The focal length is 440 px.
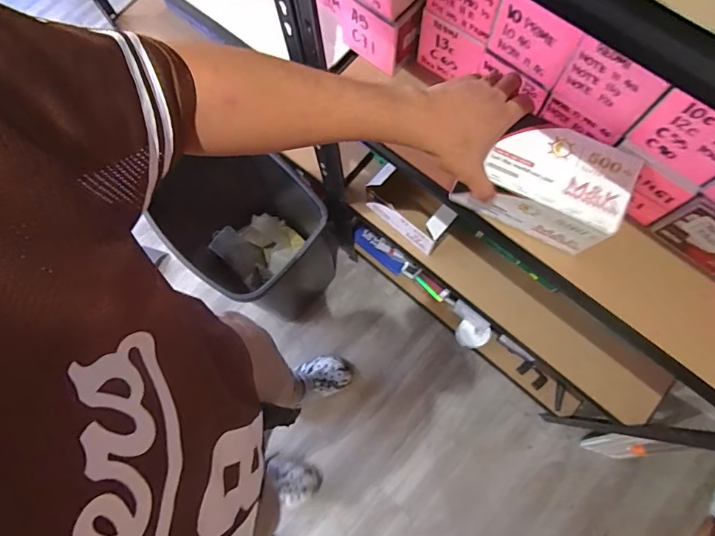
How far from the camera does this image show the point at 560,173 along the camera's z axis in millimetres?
484

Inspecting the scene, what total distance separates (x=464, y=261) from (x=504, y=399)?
56.7 cm

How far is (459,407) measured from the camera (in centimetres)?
129.6

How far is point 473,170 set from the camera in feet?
1.51

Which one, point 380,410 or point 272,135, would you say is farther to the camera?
point 380,410

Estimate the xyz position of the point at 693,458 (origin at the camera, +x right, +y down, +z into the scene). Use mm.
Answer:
(909, 517, 1203)

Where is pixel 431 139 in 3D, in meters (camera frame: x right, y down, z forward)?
(0.071, -0.123, 0.423)

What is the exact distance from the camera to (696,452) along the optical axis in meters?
1.20

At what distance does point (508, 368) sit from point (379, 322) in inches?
15.54

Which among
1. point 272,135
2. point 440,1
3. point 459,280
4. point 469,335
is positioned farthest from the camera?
point 469,335

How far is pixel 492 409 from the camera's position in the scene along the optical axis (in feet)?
4.22

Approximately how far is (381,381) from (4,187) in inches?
48.62

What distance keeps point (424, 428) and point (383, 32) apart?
1.06 metres

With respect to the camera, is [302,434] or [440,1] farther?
[302,434]

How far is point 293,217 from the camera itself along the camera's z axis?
1.41 metres

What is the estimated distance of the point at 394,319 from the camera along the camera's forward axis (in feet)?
4.49

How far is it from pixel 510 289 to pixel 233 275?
0.84m

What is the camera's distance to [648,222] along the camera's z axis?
54.9cm

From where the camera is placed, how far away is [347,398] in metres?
1.31

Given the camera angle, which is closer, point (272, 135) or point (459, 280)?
point (272, 135)

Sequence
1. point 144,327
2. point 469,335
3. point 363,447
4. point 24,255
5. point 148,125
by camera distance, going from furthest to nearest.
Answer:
point 363,447
point 469,335
point 148,125
point 144,327
point 24,255

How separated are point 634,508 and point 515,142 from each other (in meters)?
1.24

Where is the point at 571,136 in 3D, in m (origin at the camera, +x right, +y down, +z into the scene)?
(0.236, -0.145, 0.491)
